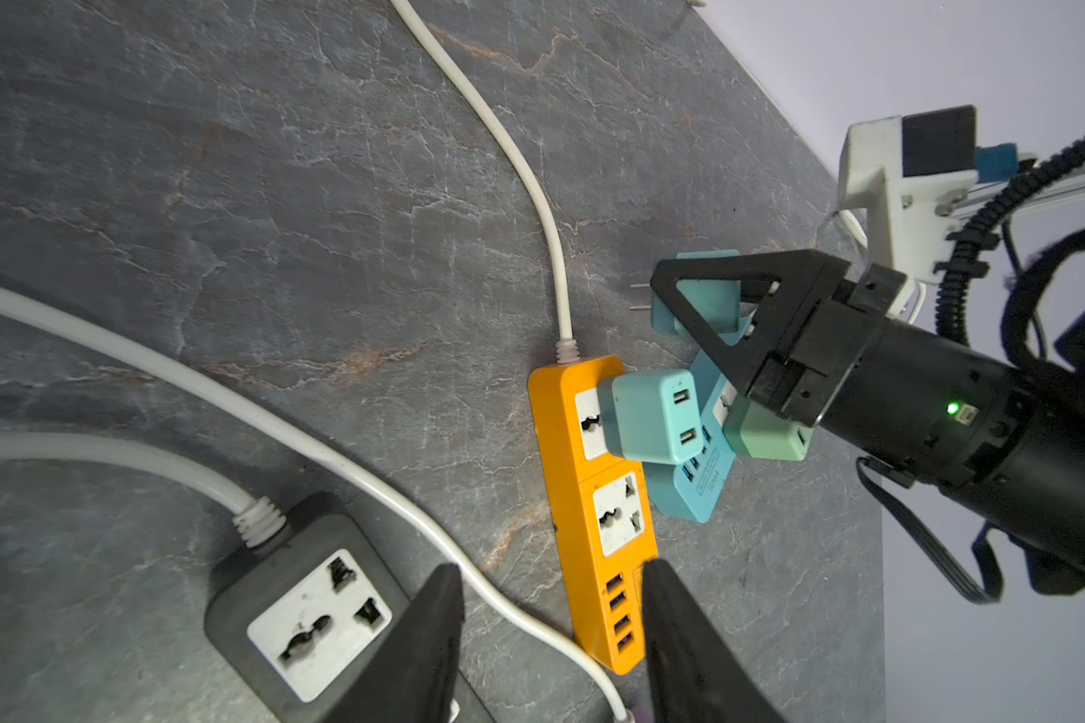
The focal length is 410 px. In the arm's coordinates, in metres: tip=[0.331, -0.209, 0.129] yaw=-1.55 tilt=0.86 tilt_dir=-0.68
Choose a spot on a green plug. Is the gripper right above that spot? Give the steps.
Green plug: pixel (767, 438)
Spot straight below the gripper: (394, 511)
Offset right in the image ≈ 0.219 m
Offset up in the image ≈ 0.025 m
Image right, in the arm's axes = (cos(yaw), sin(yaw)) = (cos(-1.55), sin(-1.55)) = (0.021, -1.000)
Image up, in the arm's axes = (-sin(yaw), cos(yaw)) = (1.000, 0.021)
Move = offset right × image right + offset up × image up = 0.219 × (0.021, -1.000) + 0.025 × (1.000, 0.021) = (0.030, -0.218) m
Target = tip + move = (0.331, -0.209) + (0.030, -0.218) = (0.361, -0.427) m
Distance to move = √(0.030² + (-0.218)²) = 0.220 m
Lined up (within 0.02 m)? 0.220 ≥ 0.02, so no
